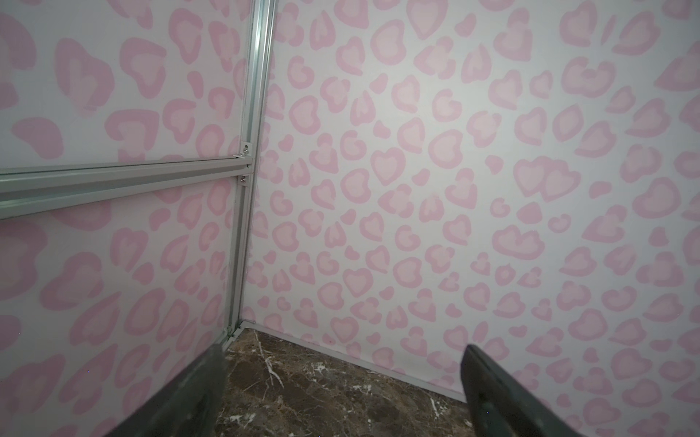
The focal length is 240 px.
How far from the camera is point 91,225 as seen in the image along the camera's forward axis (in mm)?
289

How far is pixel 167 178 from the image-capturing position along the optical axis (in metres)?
0.340

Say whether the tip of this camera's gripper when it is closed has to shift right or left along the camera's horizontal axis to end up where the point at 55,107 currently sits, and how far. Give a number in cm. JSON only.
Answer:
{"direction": "left", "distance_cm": 27.0}

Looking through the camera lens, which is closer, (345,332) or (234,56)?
(234,56)

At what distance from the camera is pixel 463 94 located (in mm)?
471

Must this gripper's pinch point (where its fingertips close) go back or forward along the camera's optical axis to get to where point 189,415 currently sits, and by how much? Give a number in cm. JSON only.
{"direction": "back", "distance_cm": 2.1}

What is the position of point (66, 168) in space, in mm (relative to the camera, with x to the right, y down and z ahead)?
(-271, -47, 242)

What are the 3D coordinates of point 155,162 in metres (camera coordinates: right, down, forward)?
(-0.248, -0.070, 0.329)

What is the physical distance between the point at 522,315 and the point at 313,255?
48.9 centimetres

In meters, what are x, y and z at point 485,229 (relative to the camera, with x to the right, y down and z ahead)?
(0.308, 0.022, 0.518)

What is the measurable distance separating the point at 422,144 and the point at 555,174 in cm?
26.0

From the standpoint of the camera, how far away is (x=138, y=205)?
341 millimetres

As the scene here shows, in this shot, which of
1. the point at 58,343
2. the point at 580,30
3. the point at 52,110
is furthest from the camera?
the point at 580,30

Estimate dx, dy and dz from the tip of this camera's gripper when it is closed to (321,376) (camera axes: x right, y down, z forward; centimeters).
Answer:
(-4.2, 28.1, 45.8)

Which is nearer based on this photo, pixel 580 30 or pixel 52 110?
pixel 52 110

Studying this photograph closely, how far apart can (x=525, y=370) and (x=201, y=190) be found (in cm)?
79.6

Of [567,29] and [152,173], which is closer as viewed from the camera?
[152,173]

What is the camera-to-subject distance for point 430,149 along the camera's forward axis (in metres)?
0.502

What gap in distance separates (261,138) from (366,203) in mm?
268

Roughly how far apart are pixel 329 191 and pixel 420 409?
1.606 ft

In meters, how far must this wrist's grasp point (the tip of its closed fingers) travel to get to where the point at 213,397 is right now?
0.045

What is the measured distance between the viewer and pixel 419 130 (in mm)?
497

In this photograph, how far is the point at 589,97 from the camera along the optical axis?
0.441 meters

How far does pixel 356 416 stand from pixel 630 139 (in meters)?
0.707

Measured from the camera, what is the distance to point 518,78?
0.452m

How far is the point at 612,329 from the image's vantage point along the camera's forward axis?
0.517 metres

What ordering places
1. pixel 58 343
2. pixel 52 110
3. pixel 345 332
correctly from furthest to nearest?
pixel 345 332 > pixel 58 343 > pixel 52 110
